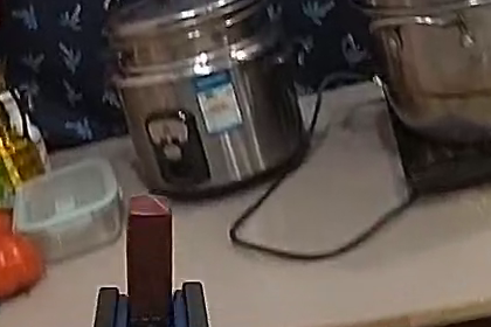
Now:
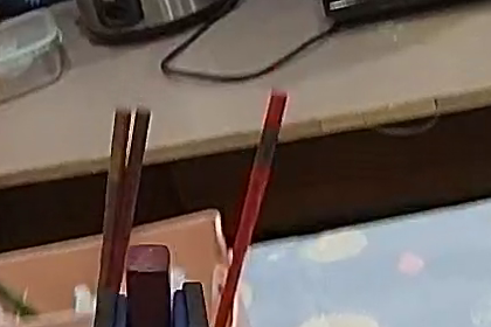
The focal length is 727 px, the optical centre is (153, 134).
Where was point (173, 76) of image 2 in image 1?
[244, 249]
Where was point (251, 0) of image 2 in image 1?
[321, 153]
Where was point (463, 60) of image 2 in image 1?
out of view
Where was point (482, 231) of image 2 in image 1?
out of view
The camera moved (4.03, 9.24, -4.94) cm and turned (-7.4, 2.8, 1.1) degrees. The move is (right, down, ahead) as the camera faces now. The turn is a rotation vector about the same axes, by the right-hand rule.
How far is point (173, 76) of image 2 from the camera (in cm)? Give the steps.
Match in image 1: (244, 249)
Lens distortion: small
Without the rotation = (244, 249) rotated by (7.4, -2.8, -1.1) degrees = (208, 152)
Disparity in y = 152 - 76 = 76 px
Pixels from centre = 152 - 134 = 18 px
Depth = (focal length * move down - pixels from centre * move ahead) / disparity = (727 * 9.24 - 18 * (-4.94)) / 76 = (6717.48 - (-88.92)) / 76 = 6806.4 / 76 = 89.6 cm
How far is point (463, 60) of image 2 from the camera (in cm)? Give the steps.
Match in image 1: out of view, so can't triangulate
Depth by eye ≈ 69.9 cm
